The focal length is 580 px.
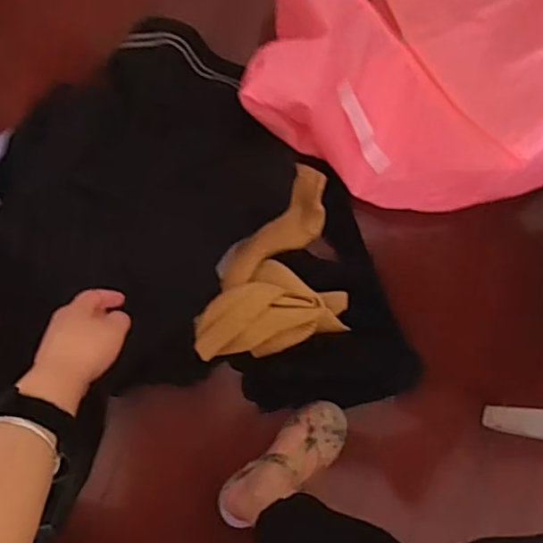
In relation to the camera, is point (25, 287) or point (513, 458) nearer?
point (25, 287)

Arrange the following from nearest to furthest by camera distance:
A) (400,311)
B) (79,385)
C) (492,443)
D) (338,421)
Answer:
(79,385) < (338,421) < (492,443) < (400,311)

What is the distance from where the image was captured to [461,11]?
35.36 inches

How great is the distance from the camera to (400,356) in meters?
0.888

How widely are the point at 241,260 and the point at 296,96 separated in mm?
235

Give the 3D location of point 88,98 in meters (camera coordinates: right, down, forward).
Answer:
(-0.237, -0.222, 0.778)

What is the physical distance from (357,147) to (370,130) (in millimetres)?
34

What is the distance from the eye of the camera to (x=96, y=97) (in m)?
0.779

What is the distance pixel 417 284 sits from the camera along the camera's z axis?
104.2cm

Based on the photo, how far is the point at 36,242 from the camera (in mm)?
753

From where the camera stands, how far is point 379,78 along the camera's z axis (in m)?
0.870

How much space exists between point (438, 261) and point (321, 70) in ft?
1.365

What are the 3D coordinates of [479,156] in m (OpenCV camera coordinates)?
(0.286, -0.156, 0.820)

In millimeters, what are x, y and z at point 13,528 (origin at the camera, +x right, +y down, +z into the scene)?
(-147, 147, 324)

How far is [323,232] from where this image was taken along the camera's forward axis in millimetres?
927

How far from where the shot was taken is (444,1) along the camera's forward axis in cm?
90.6

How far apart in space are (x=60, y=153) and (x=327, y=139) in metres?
0.363

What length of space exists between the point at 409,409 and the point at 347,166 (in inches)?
17.66

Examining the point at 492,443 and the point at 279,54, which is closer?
the point at 279,54

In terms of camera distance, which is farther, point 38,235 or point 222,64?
point 222,64

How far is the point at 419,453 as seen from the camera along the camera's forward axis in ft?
3.346

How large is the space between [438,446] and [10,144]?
84.8cm

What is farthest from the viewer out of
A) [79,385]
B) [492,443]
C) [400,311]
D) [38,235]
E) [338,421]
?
[400,311]
